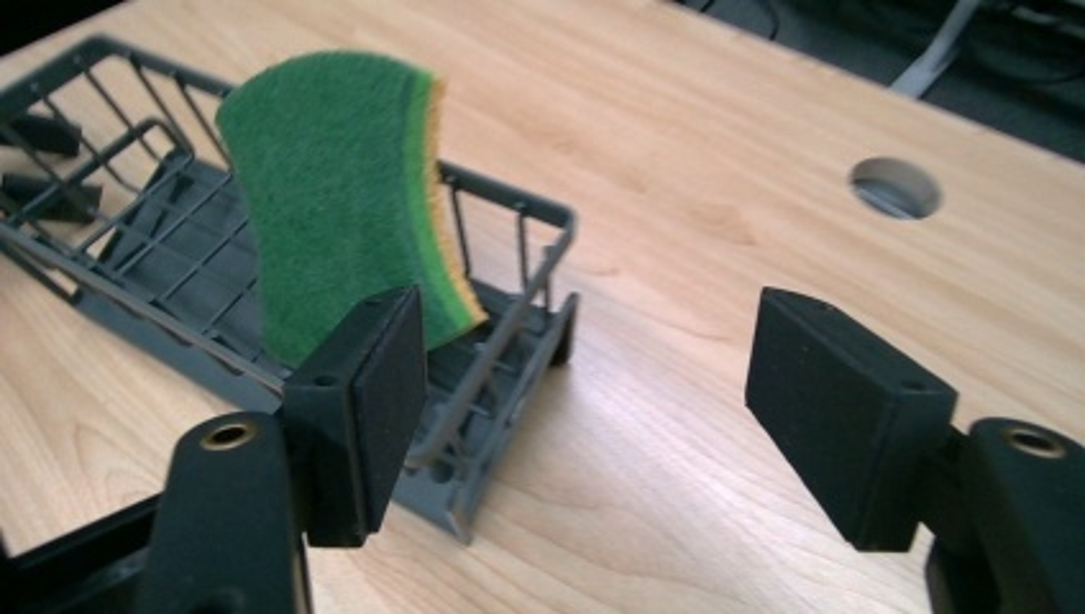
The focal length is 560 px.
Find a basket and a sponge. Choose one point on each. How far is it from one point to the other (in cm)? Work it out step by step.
Basket: at (126, 231), depth ~ 24.9 cm
Sponge: at (328, 121), depth ~ 17.1 cm
Offset across the image ~ 12.4 cm
Depth offset = 24.9 - 17.1 = 7.8 cm
Straight-line distance = sqrt(offset across the image**2 + depth offset**2) = sqrt(12.4**2 + 7.8**2) = 14.6 cm
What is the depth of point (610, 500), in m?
0.230
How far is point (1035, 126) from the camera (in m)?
1.364
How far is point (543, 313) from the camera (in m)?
0.231
